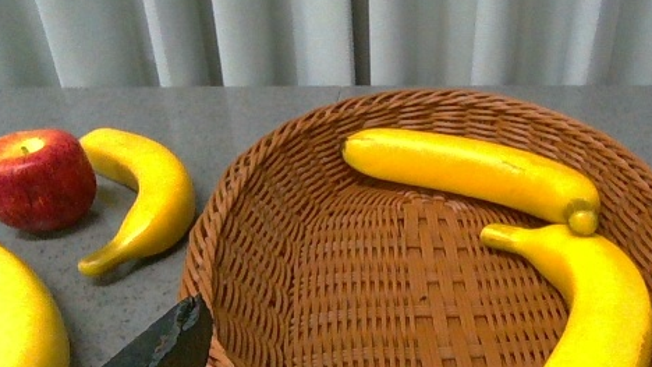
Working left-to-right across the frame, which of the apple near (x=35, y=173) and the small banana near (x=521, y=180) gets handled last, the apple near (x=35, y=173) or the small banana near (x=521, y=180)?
the small banana

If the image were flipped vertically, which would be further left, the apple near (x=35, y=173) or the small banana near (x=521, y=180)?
the apple

